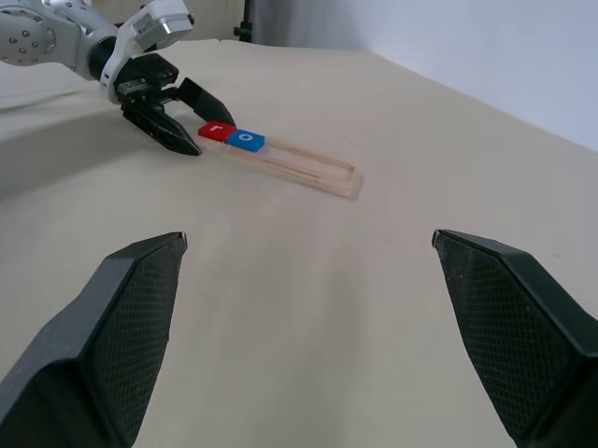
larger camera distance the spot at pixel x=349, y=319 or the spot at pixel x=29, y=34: The spot at pixel x=29, y=34.
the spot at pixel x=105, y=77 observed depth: 34.1 cm.
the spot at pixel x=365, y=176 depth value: 37.1 cm.
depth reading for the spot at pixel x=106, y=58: 34.9 cm.
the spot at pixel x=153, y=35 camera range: 32.7 cm.
